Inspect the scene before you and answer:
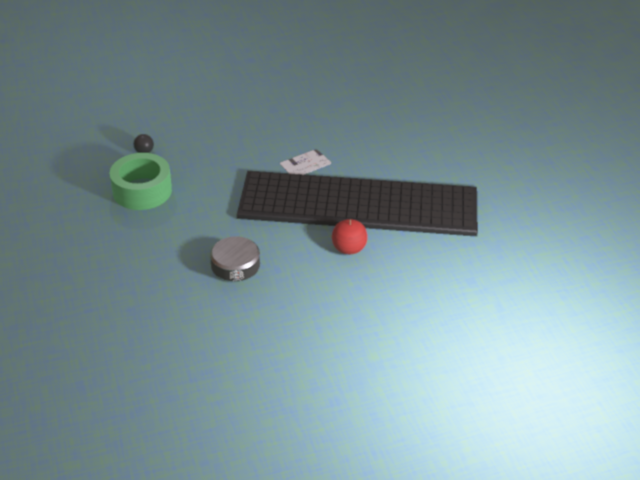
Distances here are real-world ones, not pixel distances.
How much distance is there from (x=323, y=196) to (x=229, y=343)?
0.384 m

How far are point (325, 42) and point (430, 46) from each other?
23.5 cm

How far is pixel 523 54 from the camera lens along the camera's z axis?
7.790 feet

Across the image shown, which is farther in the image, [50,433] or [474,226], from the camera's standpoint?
[474,226]

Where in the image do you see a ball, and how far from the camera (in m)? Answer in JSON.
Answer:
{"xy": [143, 143], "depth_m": 2.058}

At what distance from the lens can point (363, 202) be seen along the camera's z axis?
195.7 cm

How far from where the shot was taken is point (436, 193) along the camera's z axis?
1.979 metres

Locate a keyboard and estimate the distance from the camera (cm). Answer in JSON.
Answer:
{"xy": [359, 203], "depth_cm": 195.5}

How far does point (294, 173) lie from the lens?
204.5 cm

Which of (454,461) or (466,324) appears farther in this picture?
(466,324)

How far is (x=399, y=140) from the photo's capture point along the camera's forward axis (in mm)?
2129

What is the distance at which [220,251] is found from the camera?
1.827 m

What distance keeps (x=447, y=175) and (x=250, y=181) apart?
1.236 ft

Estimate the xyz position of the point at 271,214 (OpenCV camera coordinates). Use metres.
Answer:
(-0.088, -0.046, 1.934)

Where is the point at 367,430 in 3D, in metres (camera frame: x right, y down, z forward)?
(0.070, 0.282, 1.589)

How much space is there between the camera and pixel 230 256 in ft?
5.964

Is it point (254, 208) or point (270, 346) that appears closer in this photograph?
point (270, 346)

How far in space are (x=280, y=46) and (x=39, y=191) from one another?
67.6 centimetres

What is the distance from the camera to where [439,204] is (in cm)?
195.9
